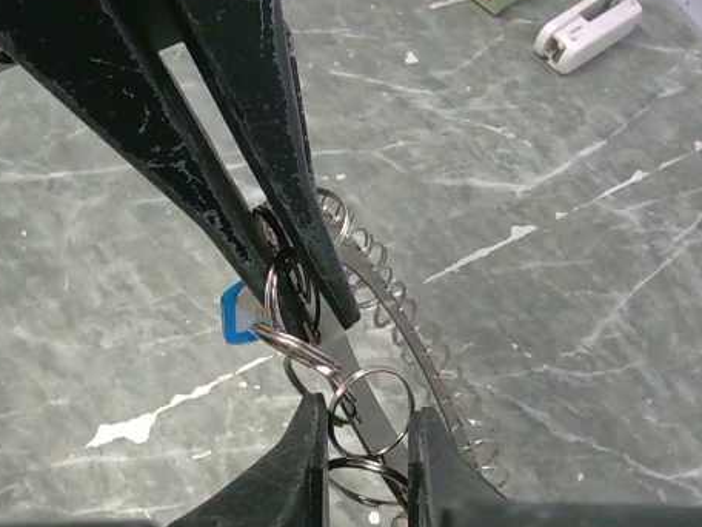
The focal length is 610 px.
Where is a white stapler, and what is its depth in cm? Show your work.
Pixel: (588, 28)
Edge pixels: (574, 6), (603, 50)
Size in pixels = √((603 - 574)² + (50 - 6)²) = 53 px
Actual size ≈ 4.3 cm
Depth = focal length · actual size / size in pixels = 610 · 4.3 / 53 = 49.5 cm
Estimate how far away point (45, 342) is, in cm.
35.9
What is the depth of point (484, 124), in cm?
47.8
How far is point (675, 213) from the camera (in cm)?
47.1
